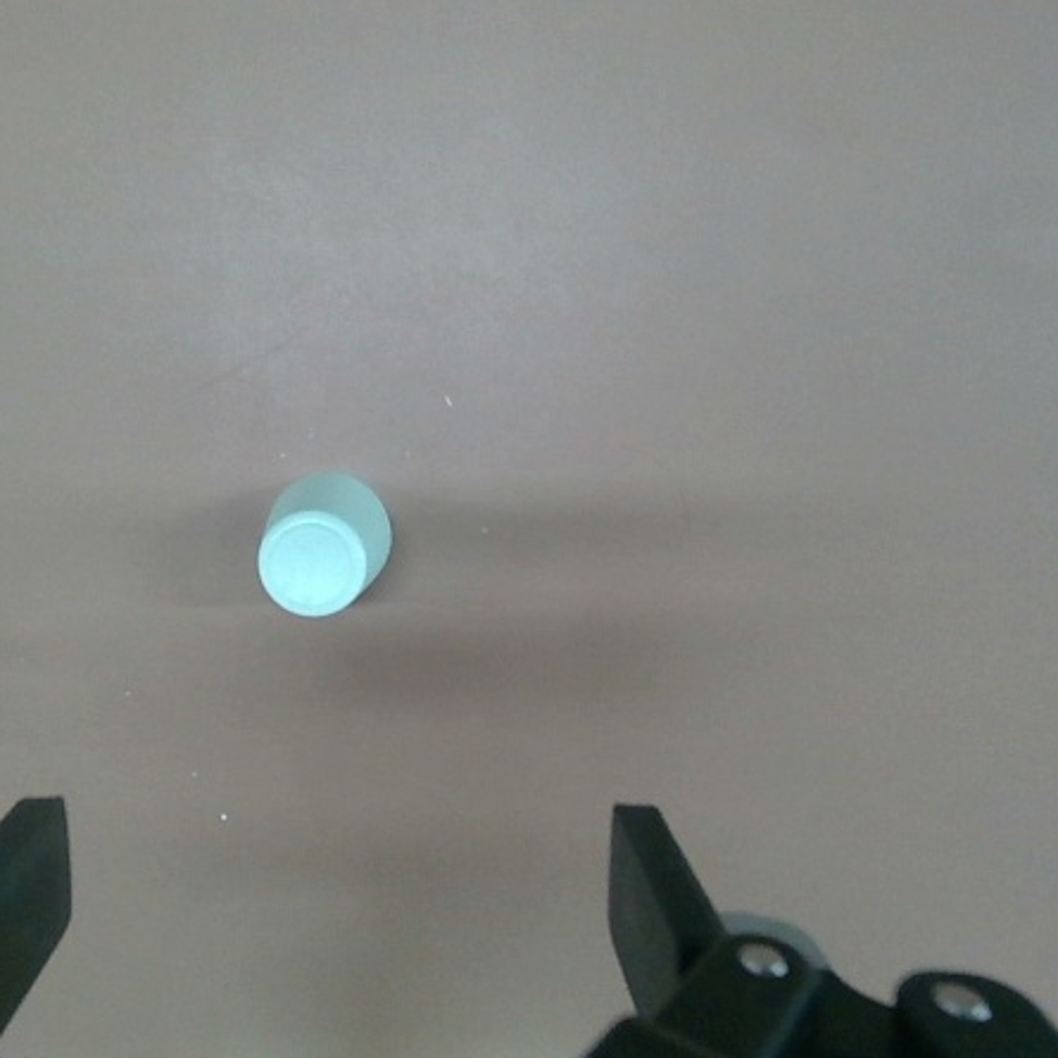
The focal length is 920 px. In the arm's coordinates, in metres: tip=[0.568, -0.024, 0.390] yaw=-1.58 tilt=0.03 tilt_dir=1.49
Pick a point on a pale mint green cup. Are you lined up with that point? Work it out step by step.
Pale mint green cup: at (324, 545)
Where the gripper would land: (406, 516)
Gap right in the image ≈ -0.039 m
Gap up in the image ≈ -0.003 m
Image right, in the arm's axes = (cos(yaw), sin(yaw)) = (cos(-1.58), sin(-1.58)) = (-0.009, -1.000)
Image up, in the arm's axes = (-sin(yaw), cos(yaw)) = (1.000, -0.009)
Move = gap right × image right + gap up × image up = -0.039 × (-0.009, -1.000) + (-0.003) × (1.000, -0.009) = (-0.003, 0.039) m
New position = tip + move = (0.568, -0.024) + (-0.003, 0.039) = (0.565, 0.015) m
Length of the move = √((-0.003)² + 0.039²) = 0.039 m
Lined up (within 0.02 m)? 0.039 ≥ 0.02, so no
